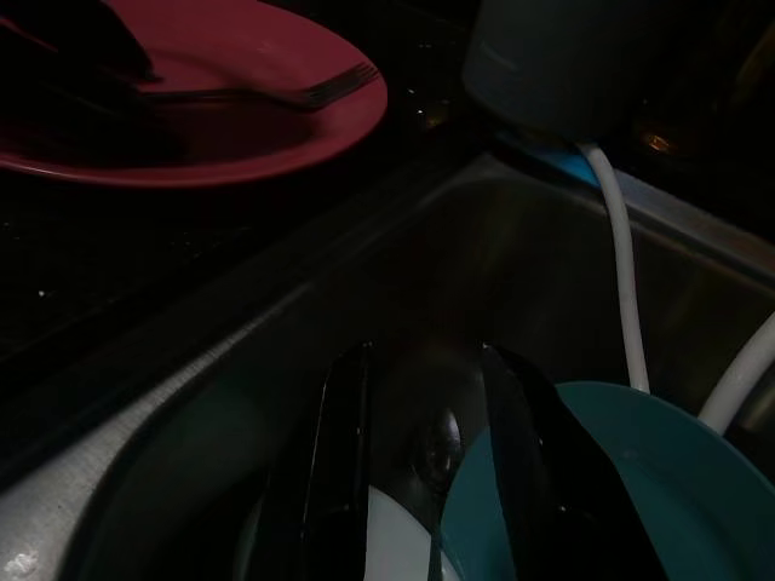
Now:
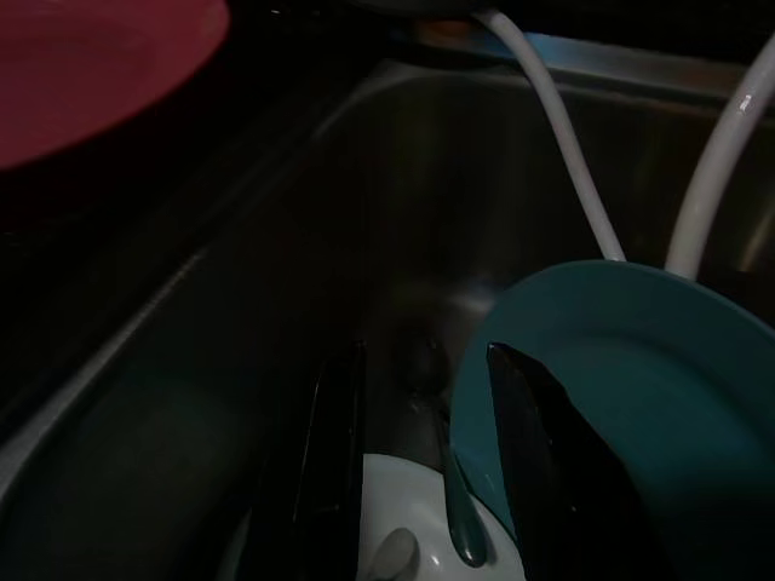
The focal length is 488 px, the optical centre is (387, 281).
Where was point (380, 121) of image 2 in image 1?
[470, 206]
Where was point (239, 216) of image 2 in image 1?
[343, 260]
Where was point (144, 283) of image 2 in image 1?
[263, 300]
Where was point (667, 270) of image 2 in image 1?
[699, 418]
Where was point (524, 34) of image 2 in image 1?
[614, 171]
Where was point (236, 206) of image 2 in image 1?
[344, 251]
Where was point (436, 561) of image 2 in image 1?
out of view
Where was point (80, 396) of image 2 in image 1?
[194, 383]
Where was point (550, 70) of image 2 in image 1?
[628, 207]
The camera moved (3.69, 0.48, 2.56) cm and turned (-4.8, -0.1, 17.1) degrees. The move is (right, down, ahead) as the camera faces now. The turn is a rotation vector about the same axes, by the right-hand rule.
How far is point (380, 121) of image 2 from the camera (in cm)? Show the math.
Match in image 1: (470, 206)
Lens distortion: small
With the camera's turn undone = (470, 206) rotated by (4.8, 0.1, -17.1) degrees = (440, 142)
Disparity in x = 440 - 380 = 60 px
Pixels from centre = 440 - 387 = 53 px
Depth = (focal length * move right - pixels from centre * move ahead) / disparity = (488 * 3.69 - 53 * 2.56) / 60 = (1800.72 - 135.68) / 60 = 1665.04 / 60 = 27.8 cm
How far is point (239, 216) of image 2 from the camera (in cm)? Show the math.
Match in image 1: (343, 260)
Lens distortion: small
With the camera's turn undone = (343, 260) rotated by (4.8, 0.1, -17.1) degrees = (333, 233)
Disparity in x = 333 - 239 = 94 px
Pixels from centre = 333 - 387 = -54 px
Depth = (focal length * move right - pixels from centre * move ahead) / disparity = (488 * 3.69 - (-54) * 2.56) / 94 = (1800.72 - (-138.24)) / 94 = 1938.96 / 94 = 20.6 cm
